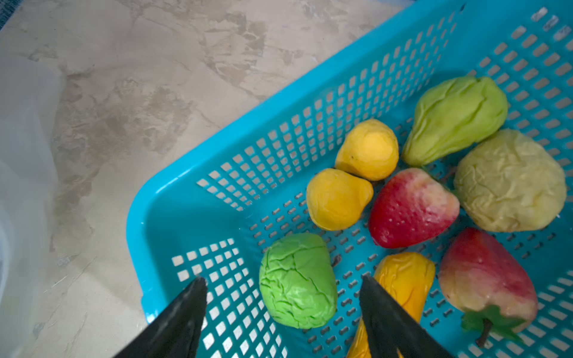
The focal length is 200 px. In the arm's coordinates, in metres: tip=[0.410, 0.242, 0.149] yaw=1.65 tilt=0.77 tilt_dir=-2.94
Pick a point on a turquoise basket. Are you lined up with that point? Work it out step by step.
Turquoise basket: at (136, 210)
Spot straight below the gripper: (289, 273)
Offset right in the image ≈ -0.098 m
Offset up in the image ≈ 0.040 m
Image right, in the arm's axes = (cos(yaw), sin(yaw)) = (cos(1.65), sin(1.65)) = (-0.079, 0.997)
Image up, in the arm's axes = (-sin(yaw), cos(yaw)) = (-0.997, -0.079)
Move = offset right × image right + offset up × image up = -0.098 × (-0.079, 0.997) + 0.040 × (-0.997, -0.079) = (-0.032, -0.101) m
New position = tip + move = (0.410, 0.242) + (-0.032, -0.101) = (0.378, 0.141) m
Length of the move = √((-0.032)² + (-0.101)²) = 0.106 m
Lined up (within 0.02 m)? 0.106 ≥ 0.02, so no
